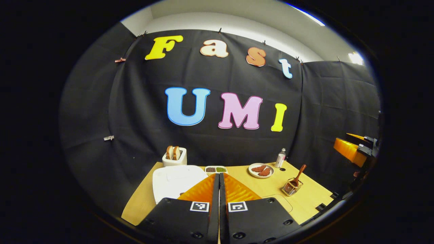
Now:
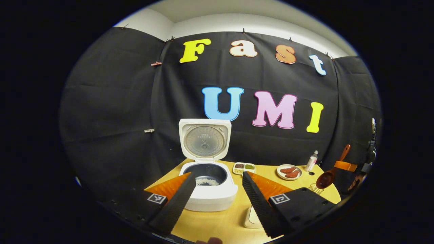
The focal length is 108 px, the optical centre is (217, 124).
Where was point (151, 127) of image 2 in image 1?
[110, 134]
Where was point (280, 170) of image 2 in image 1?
[251, 169]
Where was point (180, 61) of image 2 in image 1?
[145, 58]
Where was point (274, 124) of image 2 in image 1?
[240, 125]
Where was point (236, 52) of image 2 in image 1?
[206, 51]
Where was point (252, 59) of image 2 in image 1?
[221, 59]
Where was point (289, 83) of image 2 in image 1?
[255, 85]
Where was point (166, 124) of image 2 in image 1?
[126, 129]
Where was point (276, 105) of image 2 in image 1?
[242, 106]
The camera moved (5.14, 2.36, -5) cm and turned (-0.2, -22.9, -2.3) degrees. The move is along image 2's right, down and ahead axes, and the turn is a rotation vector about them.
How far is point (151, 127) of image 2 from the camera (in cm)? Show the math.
In image 1: (110, 134)
Lens distortion: too large to triangulate
Depth by eye ≈ 89.8 cm
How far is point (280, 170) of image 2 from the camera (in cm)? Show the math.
In image 1: (251, 169)
Lens distortion: too large to triangulate
Depth by eye ≈ 62.8 cm
